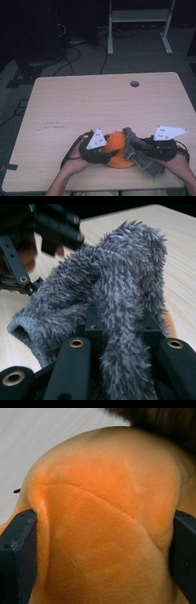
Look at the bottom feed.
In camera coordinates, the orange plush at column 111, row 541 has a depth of 8.2cm.
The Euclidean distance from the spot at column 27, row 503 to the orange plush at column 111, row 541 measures 3.8cm.
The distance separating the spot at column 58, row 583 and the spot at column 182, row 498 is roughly 6.2cm.
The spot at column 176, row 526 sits 9.0cm from the camera.
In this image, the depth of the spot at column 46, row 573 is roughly 8.7cm.
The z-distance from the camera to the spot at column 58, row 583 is 8.6cm.
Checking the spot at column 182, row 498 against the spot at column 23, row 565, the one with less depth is the spot at column 23, row 565.
